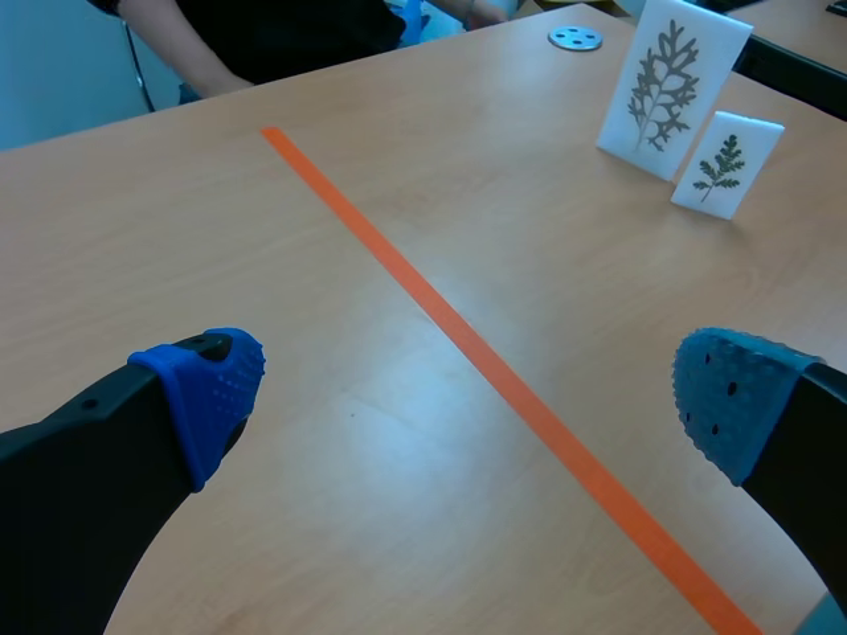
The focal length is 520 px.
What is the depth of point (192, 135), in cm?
53.9
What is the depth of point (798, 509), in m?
0.081
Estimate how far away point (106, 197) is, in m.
0.470
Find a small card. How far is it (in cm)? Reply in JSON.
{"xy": [727, 163], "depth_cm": 45.9}
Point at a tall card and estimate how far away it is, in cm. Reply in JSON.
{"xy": [672, 86], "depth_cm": 47.8}
